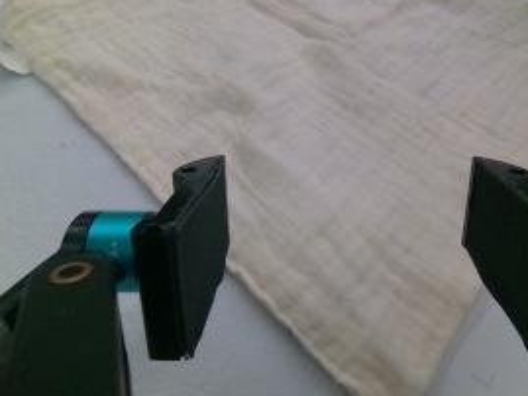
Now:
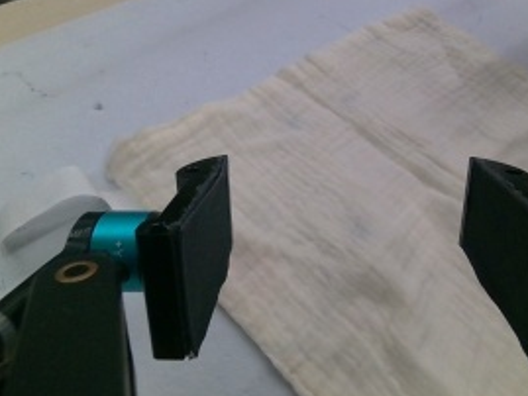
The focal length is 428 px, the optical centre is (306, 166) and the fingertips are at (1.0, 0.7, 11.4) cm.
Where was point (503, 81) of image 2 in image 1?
out of view
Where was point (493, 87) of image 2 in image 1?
out of view
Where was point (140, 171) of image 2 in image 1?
[23, 24]
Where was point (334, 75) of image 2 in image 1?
out of view
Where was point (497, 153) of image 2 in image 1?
[384, 14]
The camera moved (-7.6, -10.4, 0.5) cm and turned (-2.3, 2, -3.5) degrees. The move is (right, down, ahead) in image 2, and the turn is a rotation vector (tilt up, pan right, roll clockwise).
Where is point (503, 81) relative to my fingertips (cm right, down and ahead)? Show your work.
In image 1: out of view, so can't triangulate
Estimated depth ≈ 32.9 cm
Right of the camera = (x − centre x) × depth ÷ focal length = (503 − 306) × 32.9 ÷ 428 = 15.1 cm
Down from the camera = (y − centre y) × depth ÷ focal length = (81 − 166) × 32.9 ÷ 428 = -6.5 cm
From the fingertips = (right, down, depth) − fingertips = (15.1, -6.5, 32.9) − (1.0, 0.7, 11.4) = (14.1, -7.2, 21.5) cm
Between the fingers? no
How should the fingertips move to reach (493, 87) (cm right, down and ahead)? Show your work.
In image 1: out of view, so can't triangulate
Estimated depth ≈ 32.3 cm
Right of the camera = (x − centre x) × depth ÷ focal length = (493 − 306) × 32.3 ÷ 428 = 14.1 cm
Down from the camera = (y − centre y) × depth ÷ focal length = (87 − 166) × 32.3 ÷ 428 = -6.0 cm
From the fingertips = (right, down, depth) − fingertips = (14.1, -6.0, 32.3) − (1.0, 0.7, 11.4) = (13.1, -6.7, 20.9) cm
Between the fingers? no
